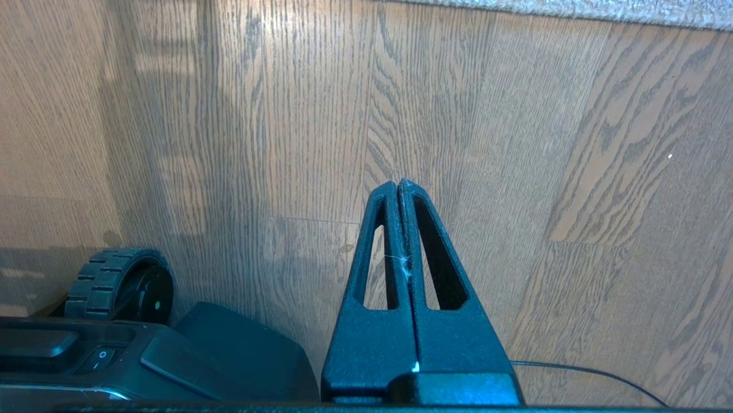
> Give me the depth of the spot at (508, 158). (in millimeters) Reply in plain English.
About 452 millimetres from the camera.
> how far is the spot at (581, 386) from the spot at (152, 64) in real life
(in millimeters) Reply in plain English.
Around 782 millimetres.
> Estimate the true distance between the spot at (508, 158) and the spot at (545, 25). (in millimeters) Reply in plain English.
About 148 millimetres.
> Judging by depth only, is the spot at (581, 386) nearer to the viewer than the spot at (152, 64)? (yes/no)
no
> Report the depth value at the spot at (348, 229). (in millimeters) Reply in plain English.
It's 504 millimetres away.
